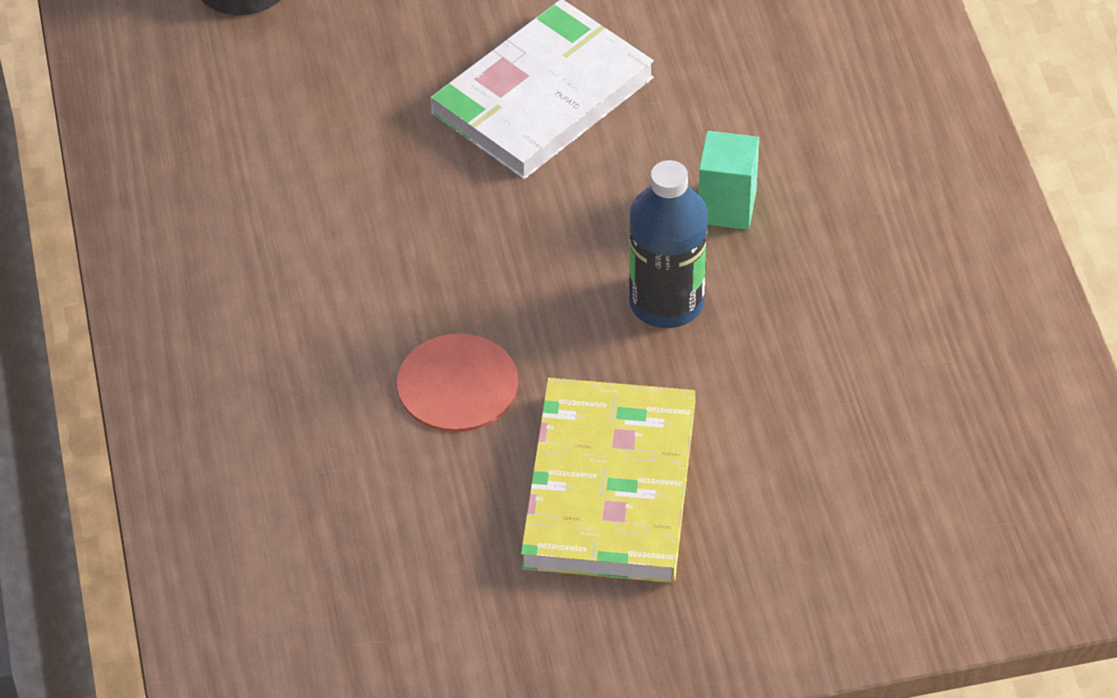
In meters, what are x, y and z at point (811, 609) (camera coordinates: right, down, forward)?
(0.202, 0.208, 2.464)

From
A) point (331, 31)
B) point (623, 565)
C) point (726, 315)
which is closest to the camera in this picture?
point (623, 565)

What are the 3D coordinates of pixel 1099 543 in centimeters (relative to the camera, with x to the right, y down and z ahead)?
(43.9, 15.7, 250.1)

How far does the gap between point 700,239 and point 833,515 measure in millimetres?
257

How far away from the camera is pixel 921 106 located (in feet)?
9.200

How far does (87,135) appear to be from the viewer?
279.6 centimetres

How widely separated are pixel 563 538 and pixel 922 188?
507 mm

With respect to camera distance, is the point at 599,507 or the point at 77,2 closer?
the point at 599,507

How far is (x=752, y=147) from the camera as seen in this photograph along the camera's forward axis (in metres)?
2.679

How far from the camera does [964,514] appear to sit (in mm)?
2520

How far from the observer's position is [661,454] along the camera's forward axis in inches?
99.82

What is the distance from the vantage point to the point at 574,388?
257.9 centimetres

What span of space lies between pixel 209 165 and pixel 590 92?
35.0 cm

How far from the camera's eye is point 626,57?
2817 mm

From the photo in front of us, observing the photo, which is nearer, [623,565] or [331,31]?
[623,565]

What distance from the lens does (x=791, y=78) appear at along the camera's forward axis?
9.280 feet

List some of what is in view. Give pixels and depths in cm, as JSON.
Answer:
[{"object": "coaster", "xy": [457, 382], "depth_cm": 260.8}, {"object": "book", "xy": [609, 481], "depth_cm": 251.9}]

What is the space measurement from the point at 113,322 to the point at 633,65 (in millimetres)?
531
